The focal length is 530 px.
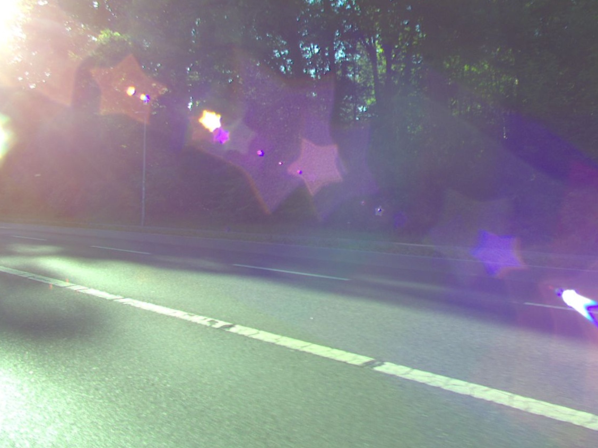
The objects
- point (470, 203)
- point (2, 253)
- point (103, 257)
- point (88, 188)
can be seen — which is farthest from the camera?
point (88, 188)

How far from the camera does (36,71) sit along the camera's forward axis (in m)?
34.6

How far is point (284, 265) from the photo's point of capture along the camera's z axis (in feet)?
34.7

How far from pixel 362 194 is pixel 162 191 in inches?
590

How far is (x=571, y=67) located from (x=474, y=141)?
14.7m

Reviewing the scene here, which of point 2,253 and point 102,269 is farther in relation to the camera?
point 2,253

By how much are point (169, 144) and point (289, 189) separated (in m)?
12.0

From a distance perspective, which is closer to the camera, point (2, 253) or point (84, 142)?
point (2, 253)

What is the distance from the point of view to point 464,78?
18.5m

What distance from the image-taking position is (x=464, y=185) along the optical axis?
16.7 metres

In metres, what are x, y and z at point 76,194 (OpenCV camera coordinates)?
(-14.73, -1.97, 36.40)

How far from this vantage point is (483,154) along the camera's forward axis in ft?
58.3

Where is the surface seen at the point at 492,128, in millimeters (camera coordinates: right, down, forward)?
(6233, -2977, 16409)

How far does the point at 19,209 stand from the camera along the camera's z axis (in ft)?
140

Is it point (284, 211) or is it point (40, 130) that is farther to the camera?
point (40, 130)

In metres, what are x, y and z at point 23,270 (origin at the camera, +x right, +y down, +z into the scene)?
(-5.44, 0.87, 11.03)

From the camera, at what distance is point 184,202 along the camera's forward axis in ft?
98.0

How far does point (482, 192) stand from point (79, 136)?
29.1m

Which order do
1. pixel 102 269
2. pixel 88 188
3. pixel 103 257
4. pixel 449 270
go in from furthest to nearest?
pixel 88 188 > pixel 103 257 > pixel 102 269 > pixel 449 270

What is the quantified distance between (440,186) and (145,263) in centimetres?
947

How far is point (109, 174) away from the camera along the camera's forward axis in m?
34.1

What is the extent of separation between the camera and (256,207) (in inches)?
971

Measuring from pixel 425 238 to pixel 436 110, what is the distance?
4.21m
